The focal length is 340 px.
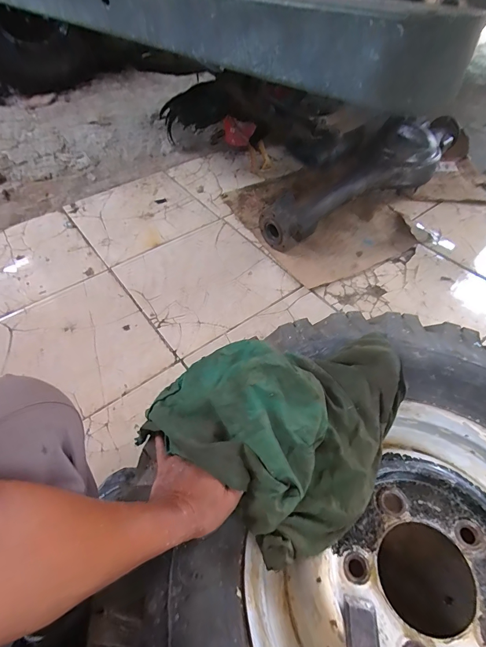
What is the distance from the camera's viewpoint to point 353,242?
3.442 ft

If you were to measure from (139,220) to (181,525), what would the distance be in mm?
994

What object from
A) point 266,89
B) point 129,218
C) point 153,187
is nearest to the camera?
point 266,89

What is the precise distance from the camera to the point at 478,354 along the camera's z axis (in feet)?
1.82

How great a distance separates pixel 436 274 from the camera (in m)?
0.97

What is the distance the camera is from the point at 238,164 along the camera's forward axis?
53.06 inches

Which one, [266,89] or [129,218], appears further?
[129,218]

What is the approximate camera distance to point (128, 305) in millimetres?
906

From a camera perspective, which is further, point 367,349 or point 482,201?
point 482,201

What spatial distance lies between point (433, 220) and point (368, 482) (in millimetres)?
982

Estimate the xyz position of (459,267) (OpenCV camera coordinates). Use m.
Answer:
(0.627, -0.162, 0.981)

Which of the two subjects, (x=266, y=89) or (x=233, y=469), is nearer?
(x=233, y=469)

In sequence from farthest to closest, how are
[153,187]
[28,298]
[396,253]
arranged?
[153,187] > [396,253] > [28,298]

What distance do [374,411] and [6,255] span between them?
1.13 meters

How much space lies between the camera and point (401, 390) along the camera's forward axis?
519 millimetres

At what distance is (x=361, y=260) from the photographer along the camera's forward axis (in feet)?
3.29

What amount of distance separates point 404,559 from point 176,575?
15.39 inches

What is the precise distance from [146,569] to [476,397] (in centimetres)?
50.6

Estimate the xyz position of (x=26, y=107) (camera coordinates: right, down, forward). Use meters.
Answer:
(-1.169, -1.169, 1.834)

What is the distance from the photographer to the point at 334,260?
1001 mm

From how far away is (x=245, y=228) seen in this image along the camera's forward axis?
110.4 centimetres

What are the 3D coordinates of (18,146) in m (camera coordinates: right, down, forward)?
(-0.993, -0.786, 1.502)

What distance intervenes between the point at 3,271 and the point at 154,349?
1.859 ft
